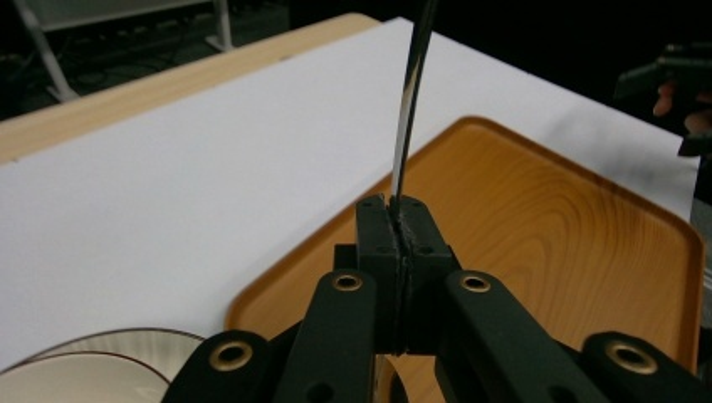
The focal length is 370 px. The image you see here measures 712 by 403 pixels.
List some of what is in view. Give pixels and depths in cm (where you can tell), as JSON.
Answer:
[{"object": "wooden tray", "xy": [544, 227], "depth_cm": 34.2}, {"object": "white plate", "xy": [101, 366], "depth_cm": 15.1}, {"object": "spoon", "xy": [408, 93]}]

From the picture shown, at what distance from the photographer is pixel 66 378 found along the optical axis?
5.91 inches

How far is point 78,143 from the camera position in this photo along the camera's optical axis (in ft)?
1.101

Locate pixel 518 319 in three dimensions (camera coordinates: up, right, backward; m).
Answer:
(-0.020, 0.027, -0.061)

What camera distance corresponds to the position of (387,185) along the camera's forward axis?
349 mm

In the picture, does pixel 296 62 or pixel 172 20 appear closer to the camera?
pixel 296 62

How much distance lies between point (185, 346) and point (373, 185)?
200mm

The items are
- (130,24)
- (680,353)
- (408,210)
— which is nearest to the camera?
(408,210)

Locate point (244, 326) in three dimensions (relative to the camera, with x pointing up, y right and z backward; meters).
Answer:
(-0.082, -0.074, -0.239)

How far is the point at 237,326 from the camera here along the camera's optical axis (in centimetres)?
23.8

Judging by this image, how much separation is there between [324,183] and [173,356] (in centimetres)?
19.2

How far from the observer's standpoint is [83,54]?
160.2 centimetres

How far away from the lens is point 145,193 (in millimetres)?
308

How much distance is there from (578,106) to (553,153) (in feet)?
0.576

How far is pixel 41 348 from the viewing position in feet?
0.717

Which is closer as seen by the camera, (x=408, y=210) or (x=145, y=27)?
(x=408, y=210)

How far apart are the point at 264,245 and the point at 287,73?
277mm

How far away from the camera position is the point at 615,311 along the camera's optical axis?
0.947ft
